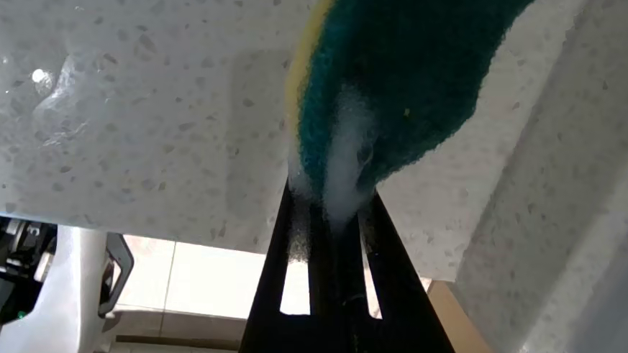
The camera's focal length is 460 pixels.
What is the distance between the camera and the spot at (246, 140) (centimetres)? Looks like 15.0 centimeters.
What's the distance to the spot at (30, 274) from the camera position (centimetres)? The spot at (30, 274) sits about 92.7 centimeters away.
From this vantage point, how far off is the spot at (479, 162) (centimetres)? The camera is 16.7 centimeters from the spot at (479, 162).
